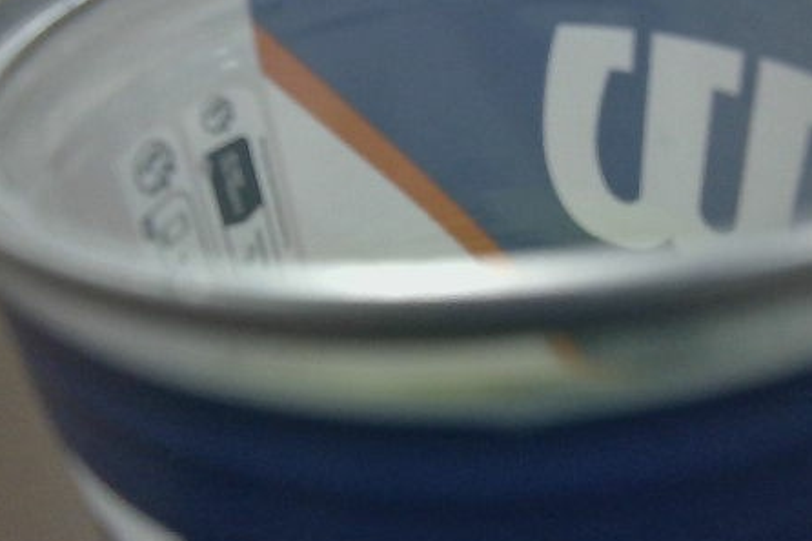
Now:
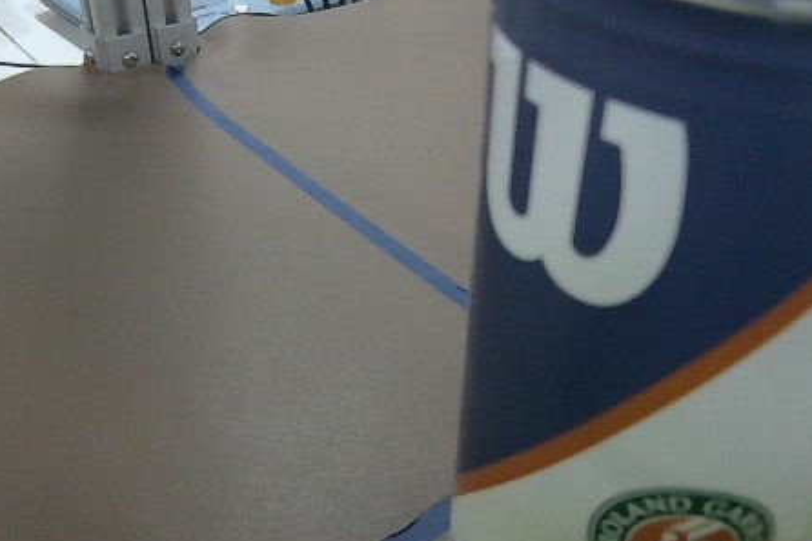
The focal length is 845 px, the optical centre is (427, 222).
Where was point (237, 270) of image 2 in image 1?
hidden
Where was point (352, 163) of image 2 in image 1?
hidden
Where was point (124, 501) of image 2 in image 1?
out of view
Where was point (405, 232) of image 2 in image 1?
hidden
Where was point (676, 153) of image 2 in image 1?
moved
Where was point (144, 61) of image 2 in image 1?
hidden
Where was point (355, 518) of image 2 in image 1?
out of view
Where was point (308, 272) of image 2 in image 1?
hidden
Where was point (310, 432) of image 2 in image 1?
out of view
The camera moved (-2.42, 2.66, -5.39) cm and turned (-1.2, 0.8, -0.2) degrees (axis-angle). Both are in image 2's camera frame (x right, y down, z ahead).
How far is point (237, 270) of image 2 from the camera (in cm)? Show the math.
In image 1: hidden, so can't triangulate
Depth ≈ 38.1 cm
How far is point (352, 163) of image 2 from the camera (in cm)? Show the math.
In image 1: hidden, so can't triangulate
Depth ≈ 46.3 cm
